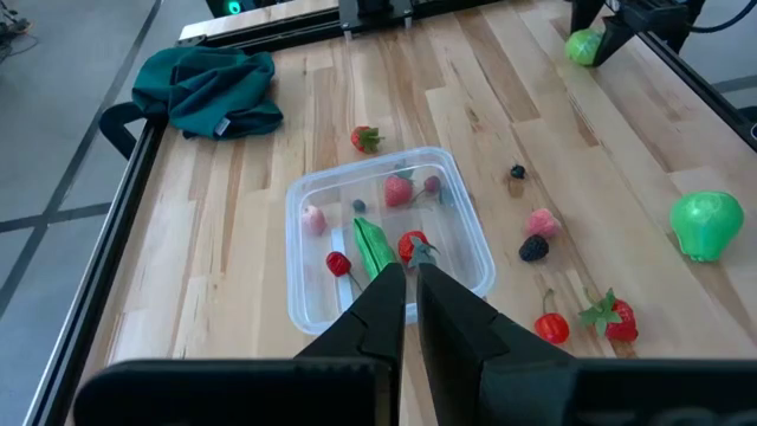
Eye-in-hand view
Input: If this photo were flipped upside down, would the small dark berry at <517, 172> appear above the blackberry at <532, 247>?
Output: No
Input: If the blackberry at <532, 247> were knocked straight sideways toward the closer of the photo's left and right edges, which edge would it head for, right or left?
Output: Right
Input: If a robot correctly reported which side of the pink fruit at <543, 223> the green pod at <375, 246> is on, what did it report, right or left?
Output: Left
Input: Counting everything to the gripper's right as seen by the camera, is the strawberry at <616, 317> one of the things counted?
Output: Yes
